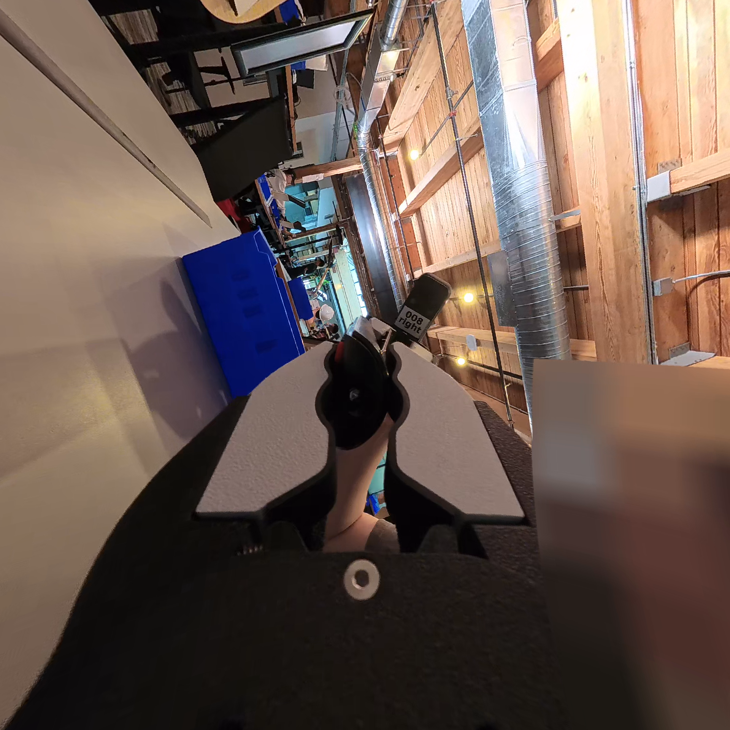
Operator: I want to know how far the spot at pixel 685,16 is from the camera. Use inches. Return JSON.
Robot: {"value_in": 70.8}
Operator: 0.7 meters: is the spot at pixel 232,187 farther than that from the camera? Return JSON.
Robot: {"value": true}
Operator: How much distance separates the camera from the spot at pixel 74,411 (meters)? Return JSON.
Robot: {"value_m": 0.158}
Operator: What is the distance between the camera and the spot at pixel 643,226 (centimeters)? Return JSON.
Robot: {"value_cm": 202.3}
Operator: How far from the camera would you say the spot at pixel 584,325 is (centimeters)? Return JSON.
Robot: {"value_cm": 314.9}
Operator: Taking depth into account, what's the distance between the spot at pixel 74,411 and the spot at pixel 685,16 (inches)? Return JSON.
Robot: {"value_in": 131.3}
